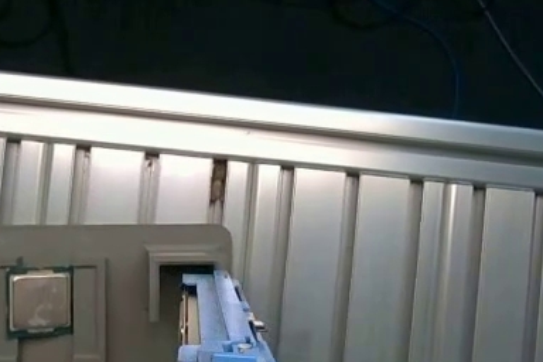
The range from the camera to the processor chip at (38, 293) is 30.4 centimetres.
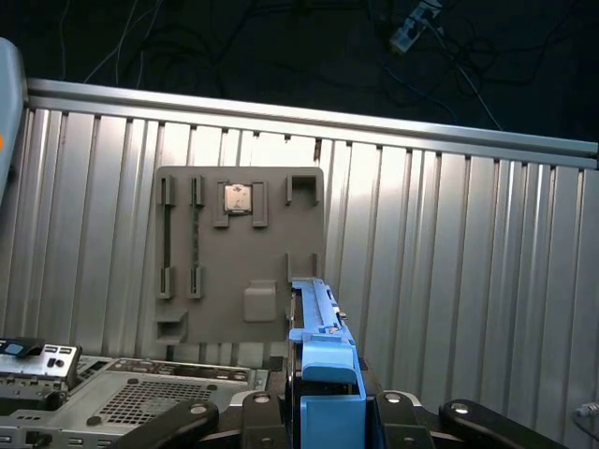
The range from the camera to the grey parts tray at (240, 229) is 45.9 centimetres.
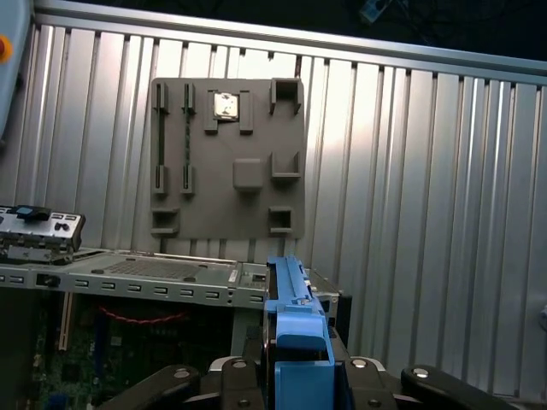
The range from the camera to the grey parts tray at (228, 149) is 45.8 centimetres.
